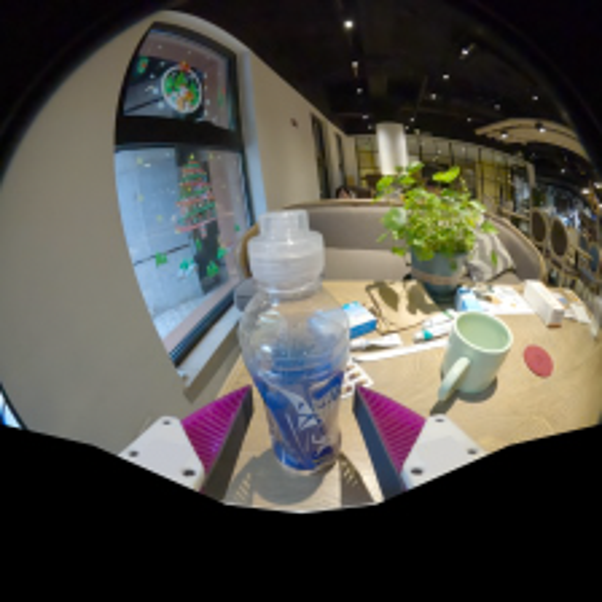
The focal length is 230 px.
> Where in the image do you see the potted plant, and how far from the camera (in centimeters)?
(434,224), 39 centimetres
